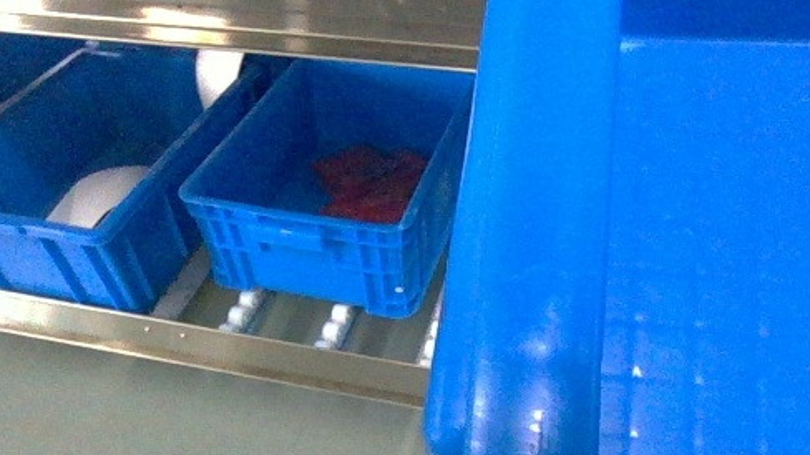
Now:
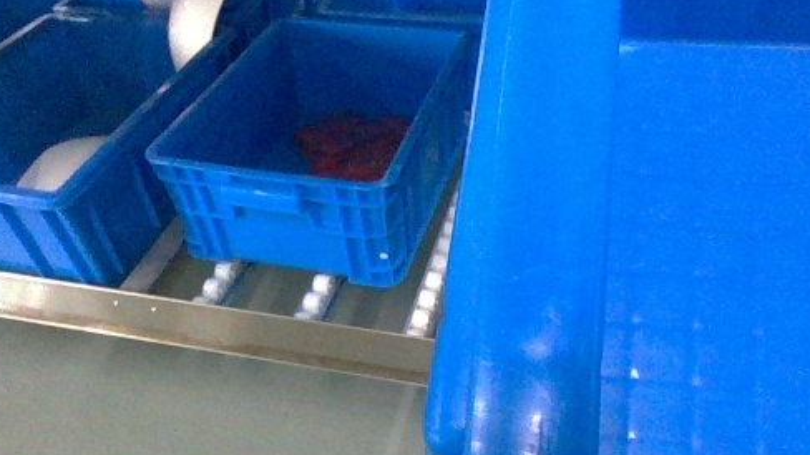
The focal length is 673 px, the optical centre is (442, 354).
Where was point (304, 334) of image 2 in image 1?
[322, 362]
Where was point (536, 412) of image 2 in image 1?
moved
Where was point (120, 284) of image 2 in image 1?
[151, 311]
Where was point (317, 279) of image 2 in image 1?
[336, 309]
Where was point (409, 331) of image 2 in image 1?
[421, 361]
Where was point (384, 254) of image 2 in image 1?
[399, 289]
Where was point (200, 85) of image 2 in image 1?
[227, 123]
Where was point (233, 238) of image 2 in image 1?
[258, 269]
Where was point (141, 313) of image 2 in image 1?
[171, 338]
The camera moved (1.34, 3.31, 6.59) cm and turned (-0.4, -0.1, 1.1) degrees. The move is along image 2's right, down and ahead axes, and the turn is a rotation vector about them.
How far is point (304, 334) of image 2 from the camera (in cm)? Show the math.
In image 1: (322, 362)
Lens distortion: small
Without the rotation = (322, 362) rotated by (0.4, 0.1, -1.1) degrees = (323, 360)
Disparity in y = 360 − 334 = 26 px
Pixels from centre = 360 − 354 = 6 px
Depth = (focal length × move down − pixels from centre × move ahead) ÷ disparity = (673 × 3.31 − 6 × 6.59) ÷ 26 = (2227.63 − 39.54) ÷ 26 = 2188.09 ÷ 26 = 84.2 cm
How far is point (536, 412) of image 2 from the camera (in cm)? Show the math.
In image 1: it moved, so can't triangulate
Depth ≈ 7.6 cm
